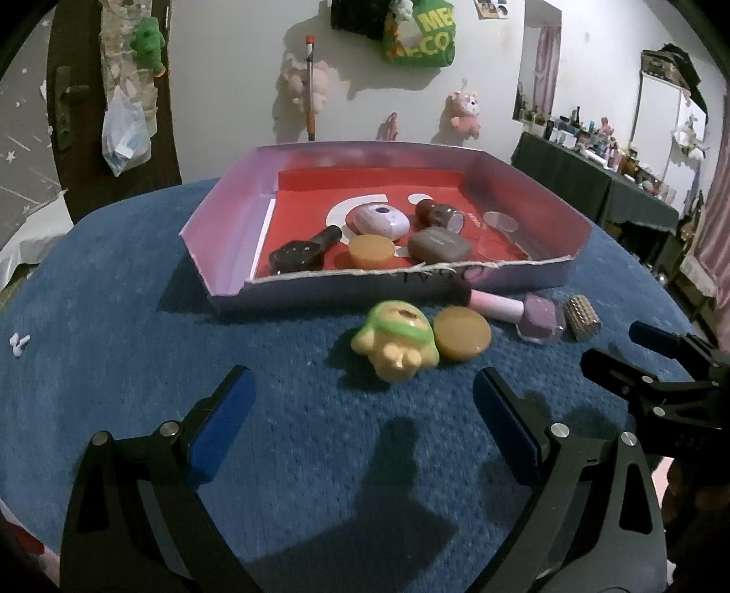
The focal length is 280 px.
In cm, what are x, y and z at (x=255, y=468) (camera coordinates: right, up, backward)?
(-5.2, -8.6, -11.0)

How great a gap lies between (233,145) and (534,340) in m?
1.400

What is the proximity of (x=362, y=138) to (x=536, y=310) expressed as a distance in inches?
50.11

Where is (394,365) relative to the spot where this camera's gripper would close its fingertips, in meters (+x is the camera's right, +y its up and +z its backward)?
(0.015, -0.001, -0.001)

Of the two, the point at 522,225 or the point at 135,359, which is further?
the point at 522,225

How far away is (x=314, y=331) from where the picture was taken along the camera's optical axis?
0.178 m

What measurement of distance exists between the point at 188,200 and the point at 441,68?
1.292 m

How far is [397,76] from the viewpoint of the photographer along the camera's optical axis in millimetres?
1007

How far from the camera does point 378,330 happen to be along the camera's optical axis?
0.142 meters

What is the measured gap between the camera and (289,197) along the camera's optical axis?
12.91 inches

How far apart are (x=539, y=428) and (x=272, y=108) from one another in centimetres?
138.1

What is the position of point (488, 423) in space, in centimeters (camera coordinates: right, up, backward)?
(4.8, -5.0, -9.1)

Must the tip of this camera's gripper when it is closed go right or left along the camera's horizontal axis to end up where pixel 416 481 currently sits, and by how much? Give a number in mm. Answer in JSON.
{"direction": "right", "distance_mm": 26}

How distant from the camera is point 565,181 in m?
0.993

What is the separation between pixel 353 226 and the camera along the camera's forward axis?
0.281 m

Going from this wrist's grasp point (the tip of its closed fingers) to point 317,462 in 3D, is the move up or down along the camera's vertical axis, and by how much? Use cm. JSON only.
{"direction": "down", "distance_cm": 4.7}

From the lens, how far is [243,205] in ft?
0.859

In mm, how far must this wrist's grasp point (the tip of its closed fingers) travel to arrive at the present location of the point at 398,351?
19

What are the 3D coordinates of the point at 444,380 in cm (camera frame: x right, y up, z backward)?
(4.8, -5.2, -15.4)

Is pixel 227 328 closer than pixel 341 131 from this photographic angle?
Yes

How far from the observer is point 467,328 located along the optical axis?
164 millimetres

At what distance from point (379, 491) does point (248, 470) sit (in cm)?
6.4

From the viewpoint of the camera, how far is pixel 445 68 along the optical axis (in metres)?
0.987

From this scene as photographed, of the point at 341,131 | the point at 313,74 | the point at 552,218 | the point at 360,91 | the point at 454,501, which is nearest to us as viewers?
the point at 454,501

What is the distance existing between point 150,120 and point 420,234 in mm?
1202

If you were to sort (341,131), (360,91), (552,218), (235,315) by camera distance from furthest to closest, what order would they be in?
(341,131), (360,91), (552,218), (235,315)
